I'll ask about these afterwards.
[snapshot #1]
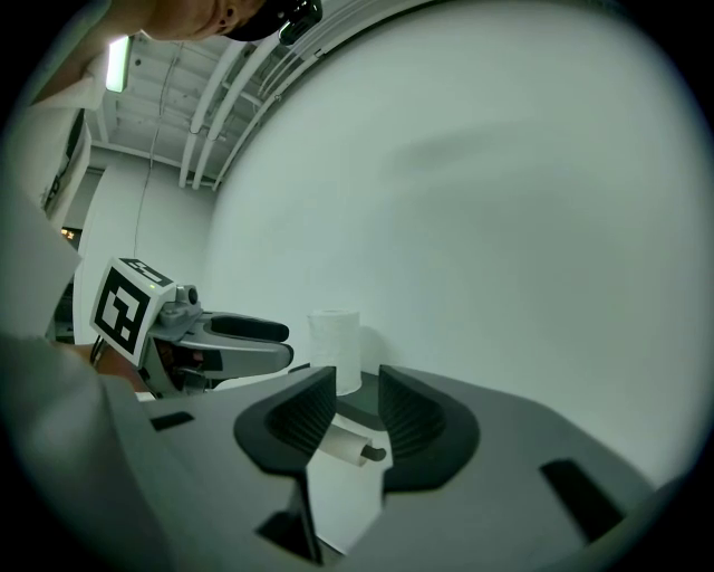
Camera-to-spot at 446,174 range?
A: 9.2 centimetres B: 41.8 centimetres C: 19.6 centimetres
C
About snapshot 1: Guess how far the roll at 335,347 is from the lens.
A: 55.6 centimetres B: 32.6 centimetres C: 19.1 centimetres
C
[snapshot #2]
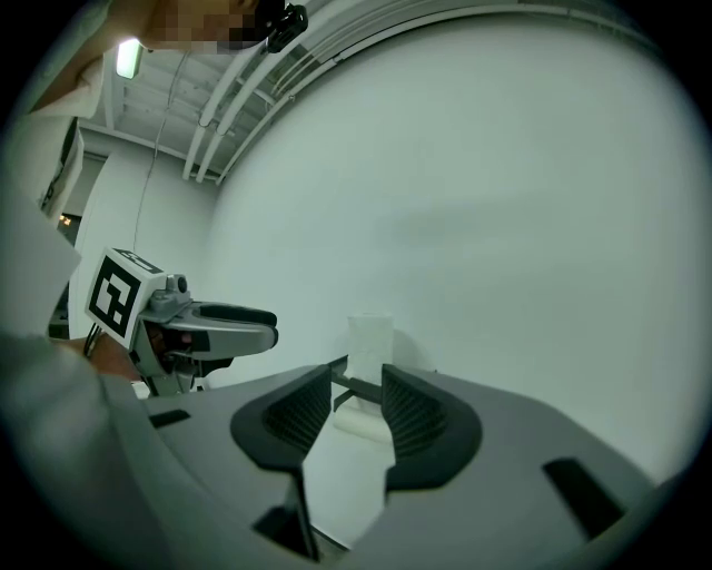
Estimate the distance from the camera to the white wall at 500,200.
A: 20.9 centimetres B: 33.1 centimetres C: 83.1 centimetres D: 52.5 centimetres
A
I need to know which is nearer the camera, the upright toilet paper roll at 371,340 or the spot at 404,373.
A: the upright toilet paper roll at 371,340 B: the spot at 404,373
B
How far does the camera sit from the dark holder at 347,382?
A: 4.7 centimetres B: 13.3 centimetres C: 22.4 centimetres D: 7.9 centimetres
C
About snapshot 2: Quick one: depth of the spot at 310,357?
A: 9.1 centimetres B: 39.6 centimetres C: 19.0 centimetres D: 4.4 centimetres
B
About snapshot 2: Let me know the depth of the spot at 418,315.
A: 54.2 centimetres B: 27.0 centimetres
B
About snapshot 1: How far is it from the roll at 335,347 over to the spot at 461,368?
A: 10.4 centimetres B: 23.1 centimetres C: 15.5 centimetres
C
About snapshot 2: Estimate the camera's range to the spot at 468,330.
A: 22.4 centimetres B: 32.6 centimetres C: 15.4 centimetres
A
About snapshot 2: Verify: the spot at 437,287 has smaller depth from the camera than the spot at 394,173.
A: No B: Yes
B
